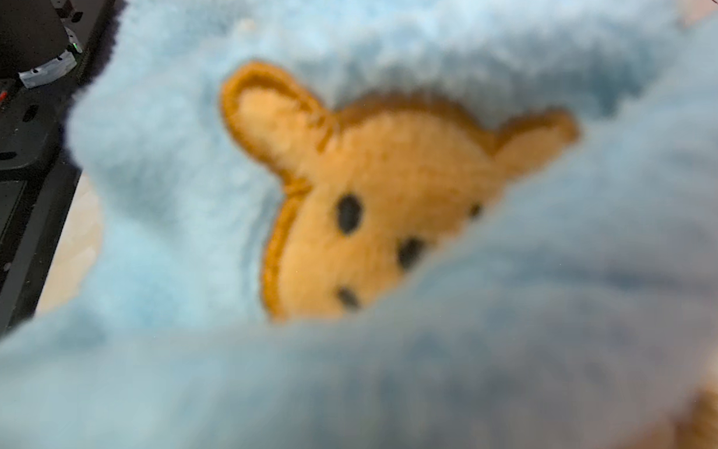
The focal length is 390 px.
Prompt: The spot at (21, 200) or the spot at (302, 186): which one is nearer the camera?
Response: spot at (302, 186)

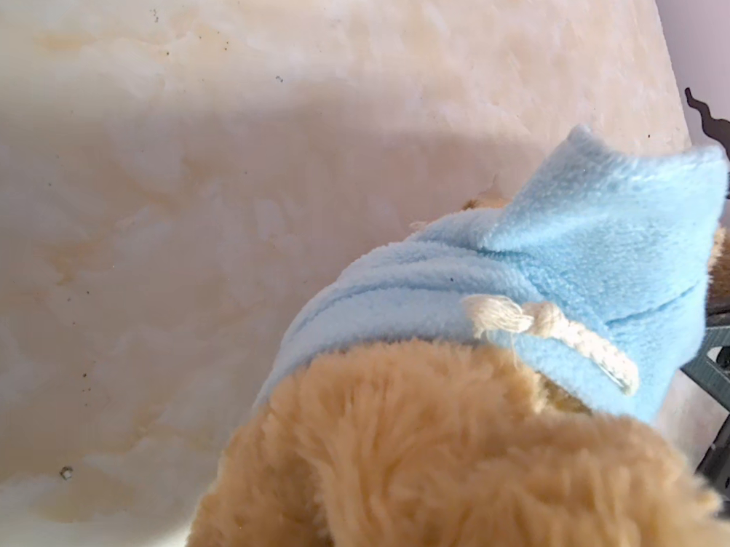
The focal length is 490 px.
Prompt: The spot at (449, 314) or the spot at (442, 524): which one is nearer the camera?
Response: spot at (442, 524)

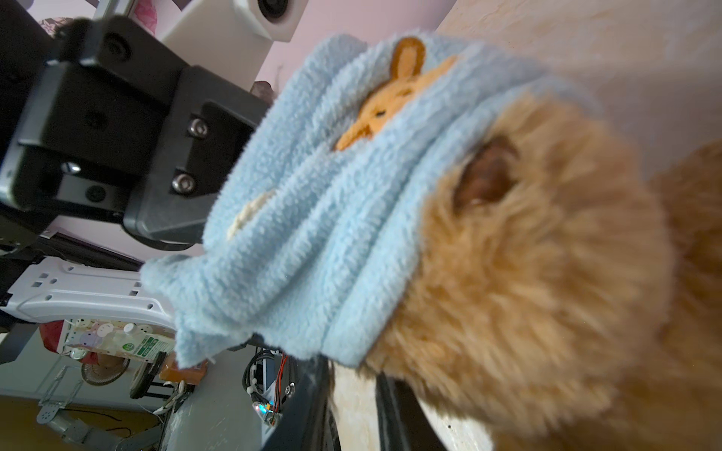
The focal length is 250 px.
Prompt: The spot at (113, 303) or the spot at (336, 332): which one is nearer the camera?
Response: spot at (336, 332)

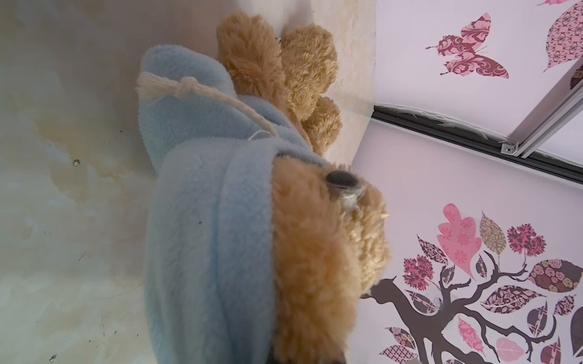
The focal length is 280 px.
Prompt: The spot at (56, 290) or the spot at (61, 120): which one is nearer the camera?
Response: spot at (61, 120)

